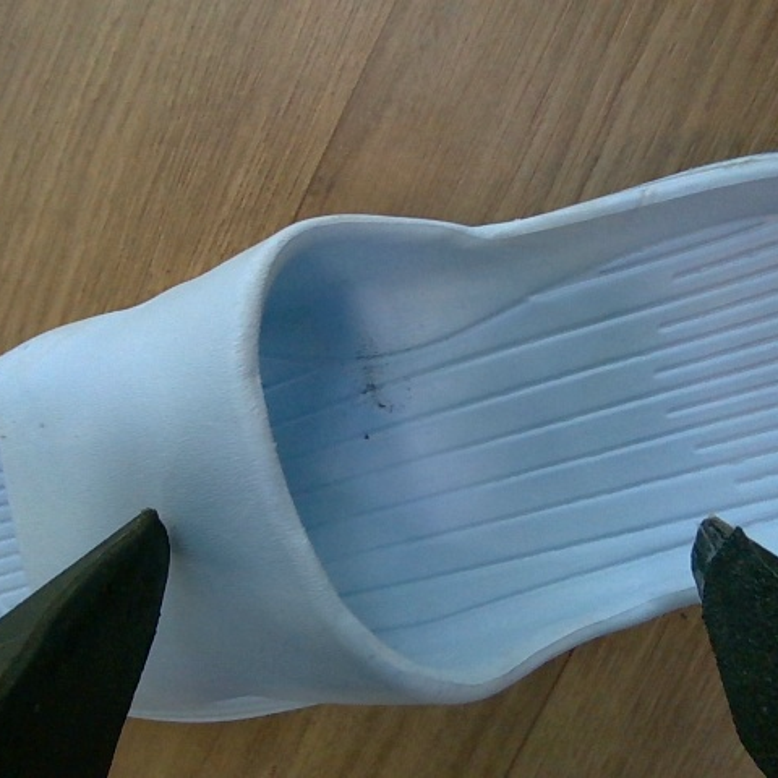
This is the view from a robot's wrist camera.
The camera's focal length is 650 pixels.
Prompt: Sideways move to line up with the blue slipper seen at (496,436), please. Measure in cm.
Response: Right: 1.9cm.

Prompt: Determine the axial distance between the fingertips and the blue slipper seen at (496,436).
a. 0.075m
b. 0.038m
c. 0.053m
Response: b

